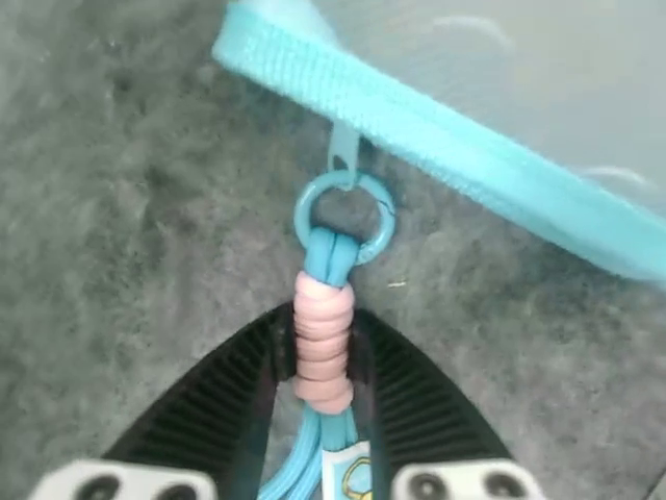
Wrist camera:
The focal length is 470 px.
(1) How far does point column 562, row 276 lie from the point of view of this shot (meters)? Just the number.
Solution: 0.118
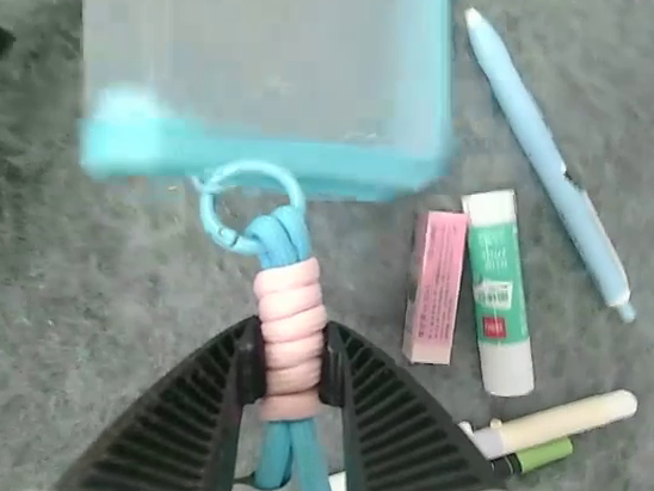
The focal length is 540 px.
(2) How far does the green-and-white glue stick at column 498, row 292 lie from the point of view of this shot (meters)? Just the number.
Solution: 0.209
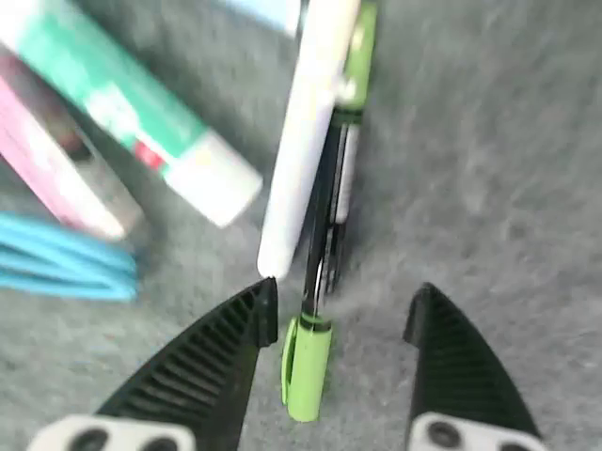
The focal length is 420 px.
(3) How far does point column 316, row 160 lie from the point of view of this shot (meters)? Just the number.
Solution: 0.123
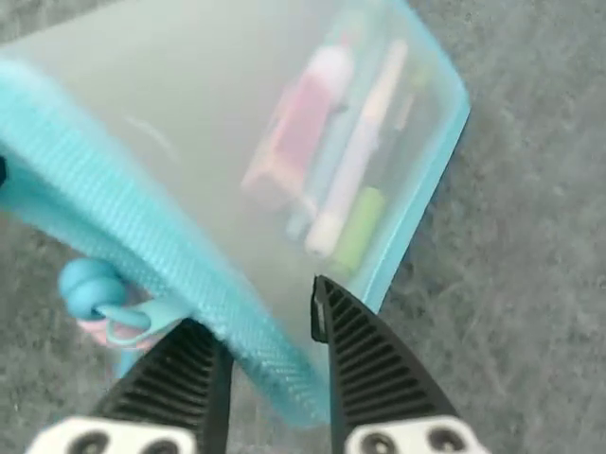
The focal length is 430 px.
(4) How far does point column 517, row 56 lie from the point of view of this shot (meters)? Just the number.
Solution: 0.258
